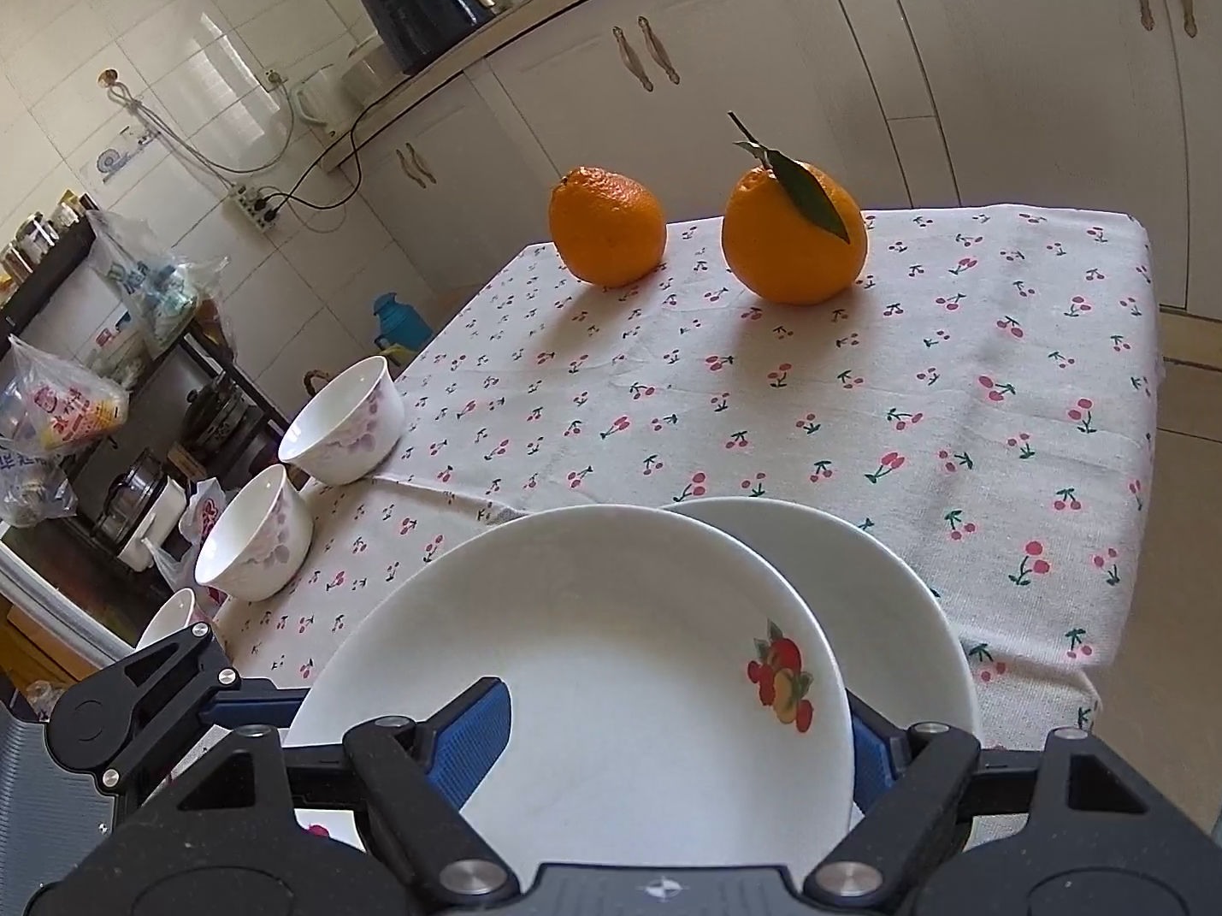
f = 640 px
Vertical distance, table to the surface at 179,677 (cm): 10.9
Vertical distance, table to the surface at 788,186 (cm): 7.5
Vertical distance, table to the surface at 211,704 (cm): 9.9
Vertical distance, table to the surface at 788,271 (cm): 3.0
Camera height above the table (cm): 19.2
